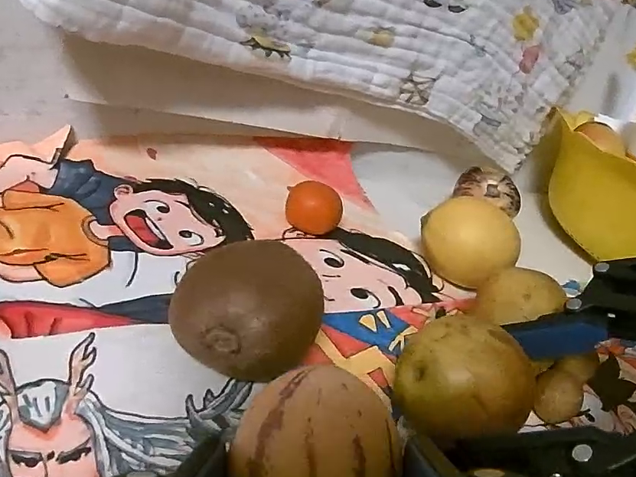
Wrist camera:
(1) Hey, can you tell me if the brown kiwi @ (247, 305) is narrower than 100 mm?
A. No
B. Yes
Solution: B
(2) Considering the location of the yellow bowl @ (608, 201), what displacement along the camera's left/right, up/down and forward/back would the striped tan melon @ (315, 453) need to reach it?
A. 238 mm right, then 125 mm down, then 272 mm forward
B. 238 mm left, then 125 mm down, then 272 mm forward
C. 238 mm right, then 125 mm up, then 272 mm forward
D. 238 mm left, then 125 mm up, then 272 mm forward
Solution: C
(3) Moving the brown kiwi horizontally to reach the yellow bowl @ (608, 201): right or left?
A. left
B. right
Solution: B
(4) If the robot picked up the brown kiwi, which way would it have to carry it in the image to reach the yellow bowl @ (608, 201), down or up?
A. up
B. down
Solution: A
